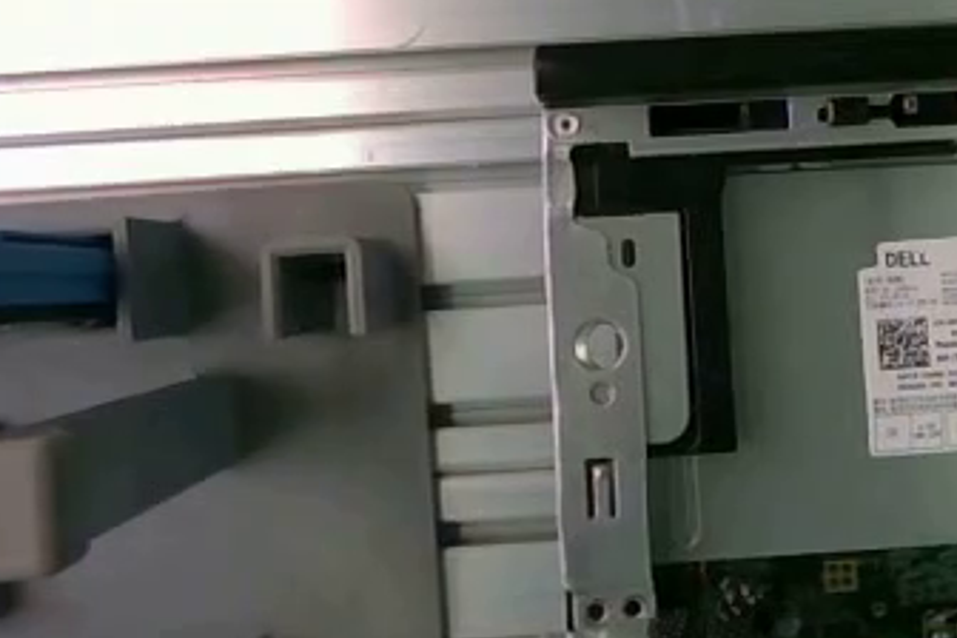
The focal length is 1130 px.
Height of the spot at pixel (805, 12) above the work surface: 0.0 centimeters
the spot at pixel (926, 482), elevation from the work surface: 15.8 centimeters
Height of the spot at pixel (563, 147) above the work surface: 16.8 centimeters
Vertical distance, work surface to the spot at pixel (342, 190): 0.0 centimeters
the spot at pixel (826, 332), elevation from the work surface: 15.9 centimeters
